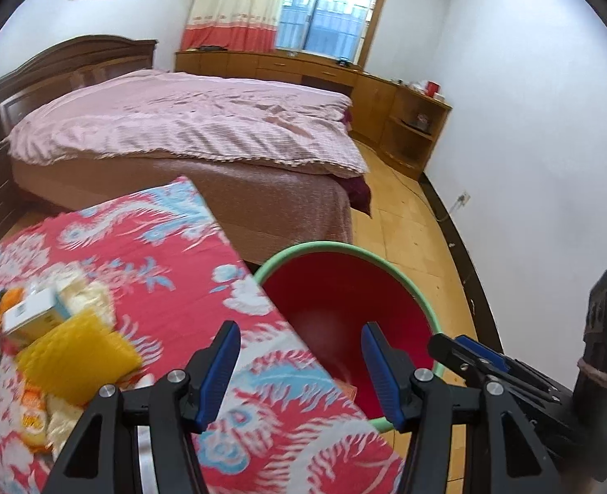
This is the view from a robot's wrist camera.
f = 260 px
<question>If you measured from the camera, would pixel [420, 129] or pixel [129, 122] be closer?
1: pixel [420, 129]
2: pixel [129, 122]</question>
<answer>2</answer>
<question>Estimate depth: pixel [518, 319].
1: 483 mm
2: 747 mm</question>
<answer>2</answer>
<question>Estimate the camera's range to pixel [470, 352].
1: 58 mm
2: 39 mm
3: 128 mm
4: 86 mm</question>
<answer>3</answer>
<question>Let me know the depth of pixel [405, 181].
1: 2117 mm
2: 979 mm</question>
<answer>1</answer>
<question>Compared with pixel [286, 102], is pixel [228, 231] closer to the camera?
1: Yes
2: No</question>
<answer>1</answer>
